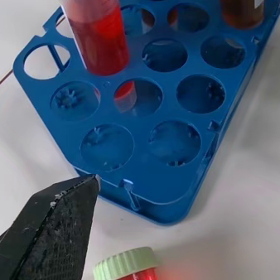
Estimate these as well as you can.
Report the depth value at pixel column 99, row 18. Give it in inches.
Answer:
6.3 inches or so.
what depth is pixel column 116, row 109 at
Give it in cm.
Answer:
Maybe 18.3 centimeters.
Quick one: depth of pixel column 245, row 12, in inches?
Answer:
Approximately 7.6 inches.
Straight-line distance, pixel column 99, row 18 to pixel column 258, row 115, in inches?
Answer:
That's roughly 4.9 inches.
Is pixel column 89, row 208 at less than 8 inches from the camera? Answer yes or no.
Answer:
yes
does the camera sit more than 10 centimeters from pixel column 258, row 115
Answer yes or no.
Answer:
yes
